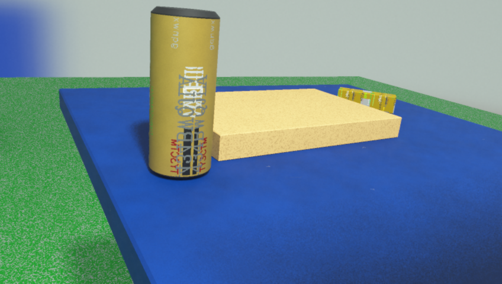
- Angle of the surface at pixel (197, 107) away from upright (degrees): 0
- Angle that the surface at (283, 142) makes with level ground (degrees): 90
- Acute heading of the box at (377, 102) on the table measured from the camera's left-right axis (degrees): 17
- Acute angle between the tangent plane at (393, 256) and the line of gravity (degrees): 90
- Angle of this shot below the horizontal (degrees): 18
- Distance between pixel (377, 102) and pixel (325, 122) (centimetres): 22.5
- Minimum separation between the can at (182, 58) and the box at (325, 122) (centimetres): 1.5
